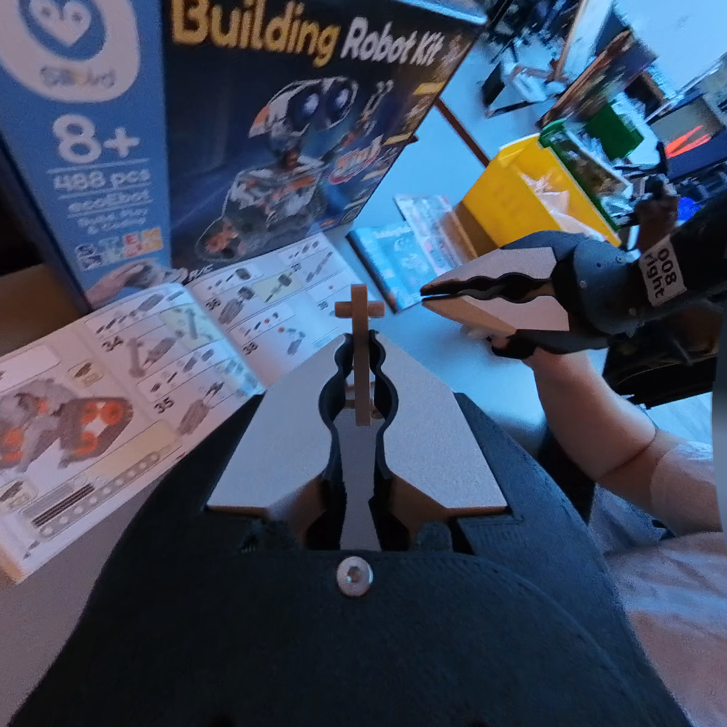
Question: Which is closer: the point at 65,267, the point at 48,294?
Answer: the point at 65,267

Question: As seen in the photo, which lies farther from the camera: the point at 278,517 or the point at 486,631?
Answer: the point at 278,517

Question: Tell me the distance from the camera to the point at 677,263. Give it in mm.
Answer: about 191 mm

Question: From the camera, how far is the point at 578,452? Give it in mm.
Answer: about 398 mm

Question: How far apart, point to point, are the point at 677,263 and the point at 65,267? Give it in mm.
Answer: about 371 mm

